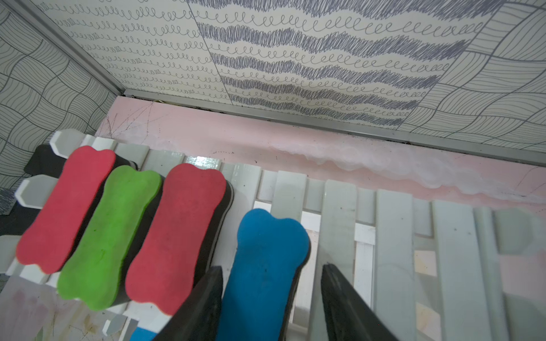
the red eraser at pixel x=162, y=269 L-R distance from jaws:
Left: 2.2 in.
